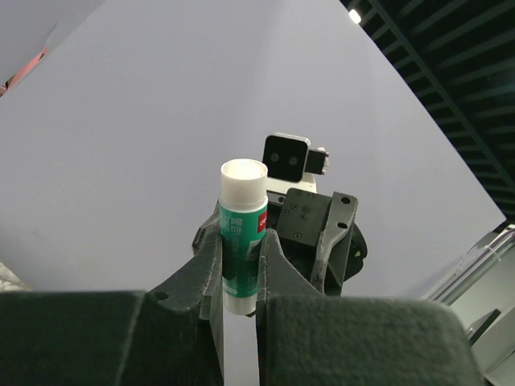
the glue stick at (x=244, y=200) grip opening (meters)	0.017
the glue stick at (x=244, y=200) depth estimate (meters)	0.120
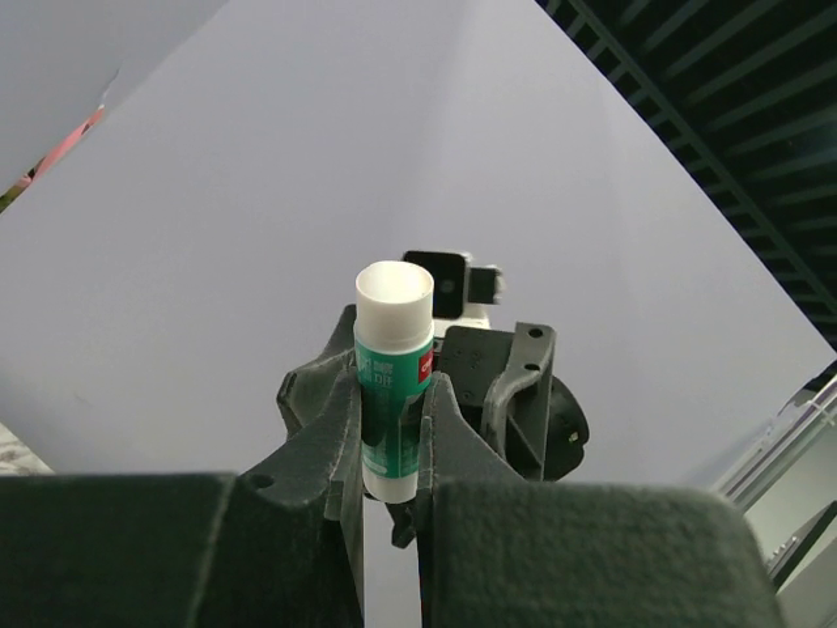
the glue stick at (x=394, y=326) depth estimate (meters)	0.116
